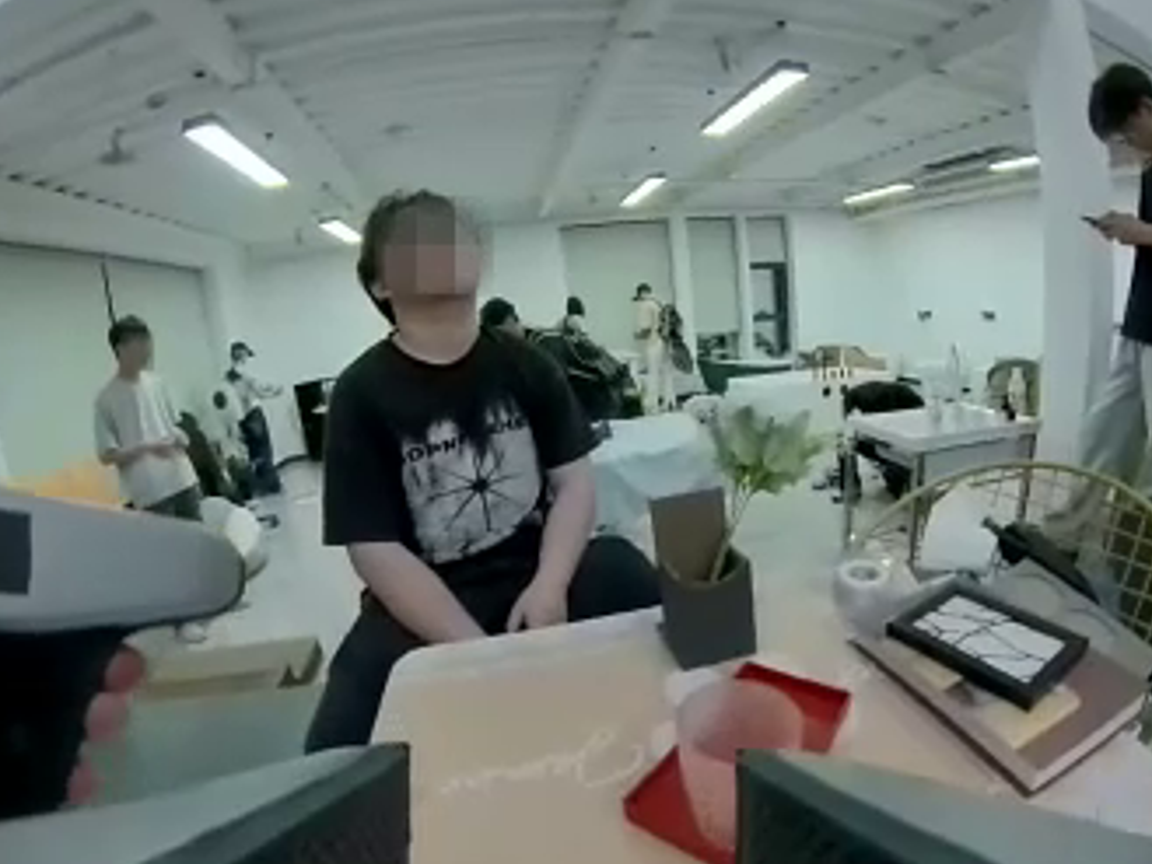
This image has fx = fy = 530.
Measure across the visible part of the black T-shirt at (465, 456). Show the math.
Physical size ≈ 43.8 cm
Endpoints: (327, 456), (583, 456)
Size in the image = 583 - 327 = 256 px
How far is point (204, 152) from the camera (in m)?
2.552
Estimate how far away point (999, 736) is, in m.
0.298
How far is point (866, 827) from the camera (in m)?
0.067
